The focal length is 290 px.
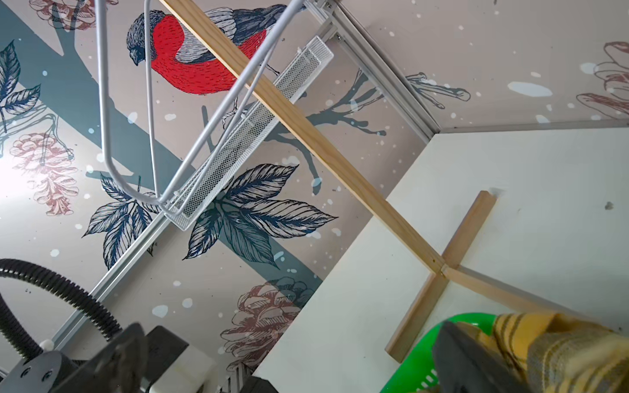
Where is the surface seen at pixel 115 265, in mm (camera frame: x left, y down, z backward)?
(423, 136, -595)

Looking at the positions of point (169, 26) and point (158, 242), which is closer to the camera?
point (169, 26)

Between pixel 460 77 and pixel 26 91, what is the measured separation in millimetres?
872

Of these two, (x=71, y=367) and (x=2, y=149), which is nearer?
(x=71, y=367)

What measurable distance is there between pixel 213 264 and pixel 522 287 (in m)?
0.58

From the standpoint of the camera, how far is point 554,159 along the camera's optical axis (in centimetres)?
45.6

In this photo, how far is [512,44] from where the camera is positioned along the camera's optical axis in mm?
475

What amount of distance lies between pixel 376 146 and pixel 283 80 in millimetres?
301

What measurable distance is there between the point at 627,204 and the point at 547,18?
9.54 inches

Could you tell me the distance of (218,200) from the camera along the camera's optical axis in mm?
669

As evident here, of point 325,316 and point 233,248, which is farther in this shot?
point 233,248

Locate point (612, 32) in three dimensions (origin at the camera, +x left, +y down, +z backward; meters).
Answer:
(-0.364, -0.190, -0.377)

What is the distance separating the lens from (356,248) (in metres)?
0.69

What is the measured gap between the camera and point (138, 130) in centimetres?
59.4

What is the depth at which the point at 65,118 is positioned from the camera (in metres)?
0.55

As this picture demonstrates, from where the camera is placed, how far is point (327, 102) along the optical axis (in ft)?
2.33

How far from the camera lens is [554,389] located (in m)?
0.20

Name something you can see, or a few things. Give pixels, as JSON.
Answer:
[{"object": "ribbed black cable conduit", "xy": [69, 289]}]
